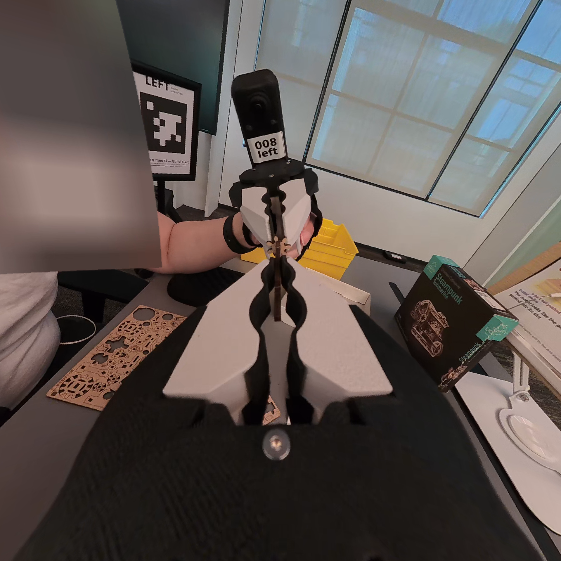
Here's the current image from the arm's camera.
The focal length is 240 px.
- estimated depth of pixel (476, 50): 85.6 in
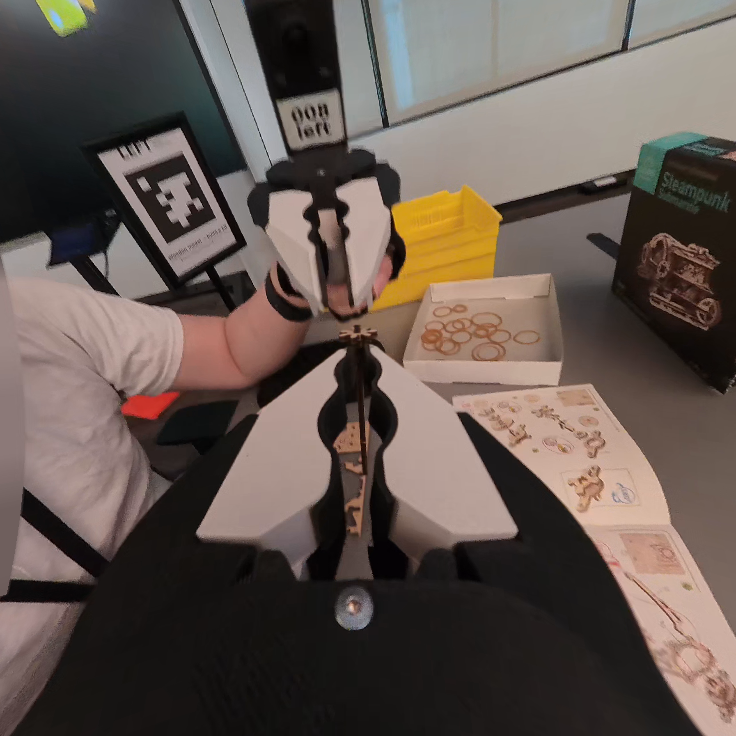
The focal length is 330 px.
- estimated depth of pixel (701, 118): 95.2 in
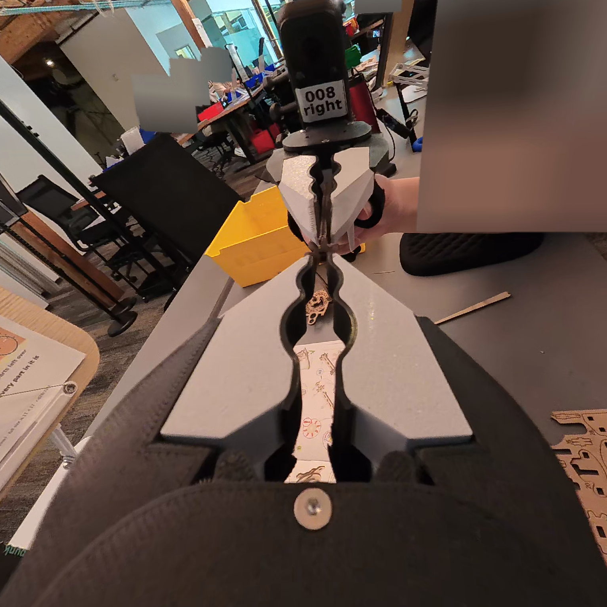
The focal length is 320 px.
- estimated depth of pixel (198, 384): 3.1 in
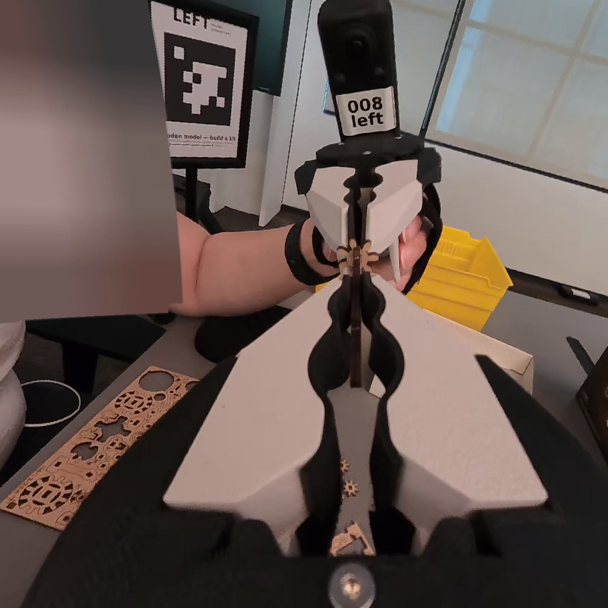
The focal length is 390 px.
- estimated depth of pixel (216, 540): 2.4 in
